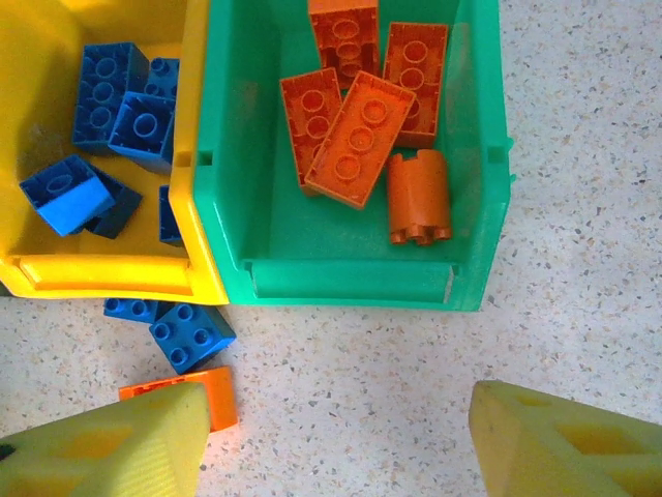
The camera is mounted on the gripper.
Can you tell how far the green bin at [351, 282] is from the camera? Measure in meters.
0.186 meters

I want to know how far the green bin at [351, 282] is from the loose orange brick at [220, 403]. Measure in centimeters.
9.7 centimeters

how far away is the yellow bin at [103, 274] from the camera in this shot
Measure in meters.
0.203 meters

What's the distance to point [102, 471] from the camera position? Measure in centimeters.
5.7 centimeters

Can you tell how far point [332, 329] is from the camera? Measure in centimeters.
22.4 centimeters

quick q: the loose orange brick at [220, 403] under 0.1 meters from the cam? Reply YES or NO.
NO

